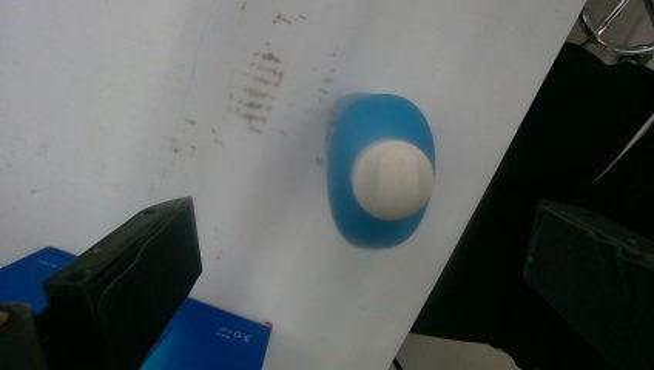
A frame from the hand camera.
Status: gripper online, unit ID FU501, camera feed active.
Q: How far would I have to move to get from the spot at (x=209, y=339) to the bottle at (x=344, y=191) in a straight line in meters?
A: 0.247m
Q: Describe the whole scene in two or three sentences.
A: A blue object with a round white top stands on a white surface, between two dark gripper jaws. A flat blue item with small pale printing lies at the lower left, and there are brownish marks on the surface. Beyond the surface's edge on the right is a dark area, with some shiny metal at the top corner.
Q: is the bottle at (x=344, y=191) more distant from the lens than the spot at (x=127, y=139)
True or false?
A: false
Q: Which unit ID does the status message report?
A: The status message reports unit ID FU501.
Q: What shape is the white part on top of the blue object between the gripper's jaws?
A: The white part looks round.
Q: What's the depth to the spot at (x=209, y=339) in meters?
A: 0.315m
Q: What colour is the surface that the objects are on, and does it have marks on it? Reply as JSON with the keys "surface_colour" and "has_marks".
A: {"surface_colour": "white", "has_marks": true}
